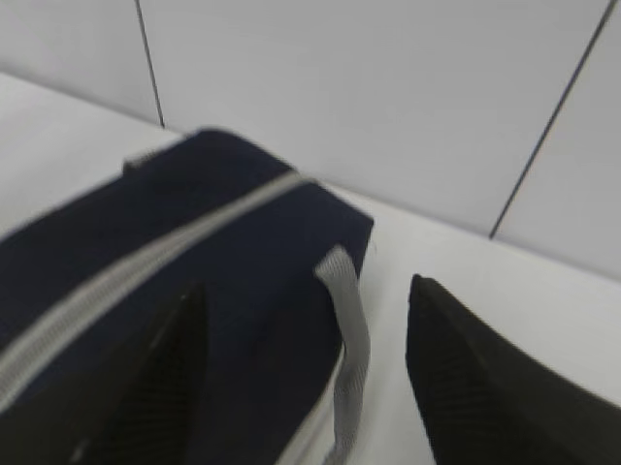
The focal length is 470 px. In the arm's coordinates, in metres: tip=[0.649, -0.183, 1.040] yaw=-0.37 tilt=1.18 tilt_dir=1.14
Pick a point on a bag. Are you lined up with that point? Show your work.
Bag: at (176, 321)
Going straight down, the gripper lands at: (267, 455)
Offset right in the image ≈ -0.030 m
Offset up in the image ≈ -0.014 m (measured parallel to the ground, though from here the point appears above the landing spot)
Image right, in the arm's axes = (cos(yaw), sin(yaw)) = (cos(-0.37), sin(-0.37)) = (0.932, -0.362)
Image up, in the arm's axes = (-sin(yaw), cos(yaw)) = (0.362, 0.932)
Move = offset right × image right + offset up × image up = -0.030 × (0.932, -0.362) + (-0.014) × (0.362, 0.932) = (-0.033, -0.002) m
Target = tip + move = (0.649, -0.183) + (-0.033, -0.002) = (0.616, -0.185) m
Distance to move = √((-0.033)² + (-0.002)²) = 0.033 m
Lined up (within 0.02 m)? 0.033 ≥ 0.02, so no
